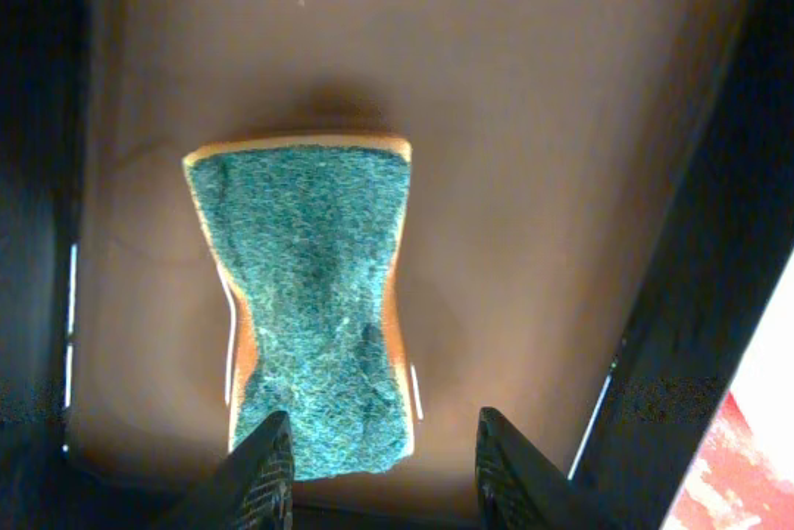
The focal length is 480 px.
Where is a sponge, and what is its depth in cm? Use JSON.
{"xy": [300, 196], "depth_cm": 10.9}
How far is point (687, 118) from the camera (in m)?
0.14
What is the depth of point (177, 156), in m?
0.13
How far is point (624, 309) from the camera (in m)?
0.16
